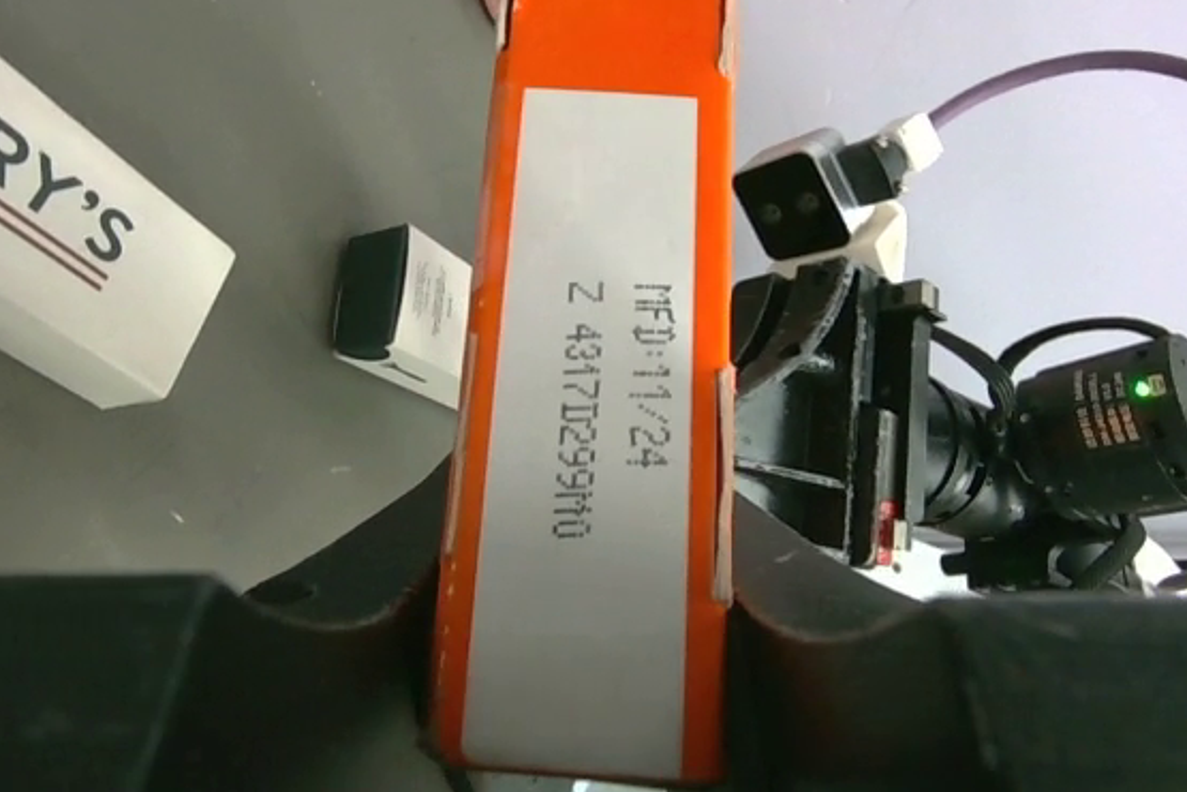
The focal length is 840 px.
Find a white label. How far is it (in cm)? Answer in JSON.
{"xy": [582, 583], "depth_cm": 7.4}
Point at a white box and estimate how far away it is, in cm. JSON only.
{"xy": [16, 227], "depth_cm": 21.8}
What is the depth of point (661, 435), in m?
0.078
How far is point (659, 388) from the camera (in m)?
0.079
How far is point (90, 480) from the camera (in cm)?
26.1
